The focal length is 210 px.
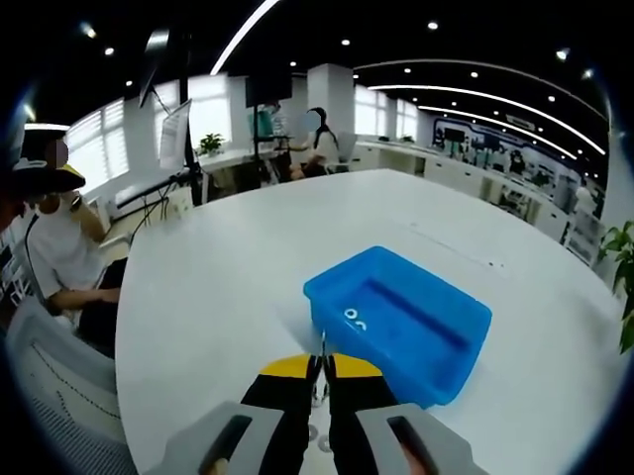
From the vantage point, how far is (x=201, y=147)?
232.3cm

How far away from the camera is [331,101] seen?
10.244ft

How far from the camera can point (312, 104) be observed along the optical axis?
3.340m

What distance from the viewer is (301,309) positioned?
9.39 inches

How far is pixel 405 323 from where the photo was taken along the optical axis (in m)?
0.214

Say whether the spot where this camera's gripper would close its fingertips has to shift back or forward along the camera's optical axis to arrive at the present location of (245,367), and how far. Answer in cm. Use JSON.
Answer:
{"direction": "forward", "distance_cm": 4.6}

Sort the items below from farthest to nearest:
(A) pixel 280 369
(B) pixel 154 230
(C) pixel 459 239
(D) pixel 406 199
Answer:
(D) pixel 406 199
(B) pixel 154 230
(C) pixel 459 239
(A) pixel 280 369

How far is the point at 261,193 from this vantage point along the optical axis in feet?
2.059

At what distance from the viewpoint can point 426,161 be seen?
2192 mm

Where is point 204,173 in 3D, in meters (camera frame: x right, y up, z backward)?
(-1.082, 0.761, -1.664)

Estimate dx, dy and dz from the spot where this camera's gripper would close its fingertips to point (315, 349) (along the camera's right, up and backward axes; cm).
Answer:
(-0.8, -3.3, -6.7)

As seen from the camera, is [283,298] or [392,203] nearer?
[283,298]

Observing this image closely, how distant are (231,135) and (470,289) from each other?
4551 mm

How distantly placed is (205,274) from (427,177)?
8.914 feet

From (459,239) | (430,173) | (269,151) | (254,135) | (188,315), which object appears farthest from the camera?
(430,173)

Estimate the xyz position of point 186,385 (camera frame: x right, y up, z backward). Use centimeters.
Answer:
(-12.8, -12.8, -14.3)

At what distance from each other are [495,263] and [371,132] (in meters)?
5.883

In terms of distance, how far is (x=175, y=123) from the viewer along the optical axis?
48.9 cm

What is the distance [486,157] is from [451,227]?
525.0cm

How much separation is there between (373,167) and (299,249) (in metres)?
2.974

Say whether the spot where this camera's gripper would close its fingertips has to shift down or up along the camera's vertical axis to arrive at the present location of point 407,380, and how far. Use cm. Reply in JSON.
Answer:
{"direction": "down", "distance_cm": 3.2}

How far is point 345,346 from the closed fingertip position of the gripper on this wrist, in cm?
6.2

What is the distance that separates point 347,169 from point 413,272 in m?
2.023

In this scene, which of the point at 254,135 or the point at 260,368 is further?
the point at 254,135

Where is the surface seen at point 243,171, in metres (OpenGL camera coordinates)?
(-0.950, 1.033, -2.360)

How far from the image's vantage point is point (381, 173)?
35.73 inches

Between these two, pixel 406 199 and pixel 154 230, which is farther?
pixel 406 199
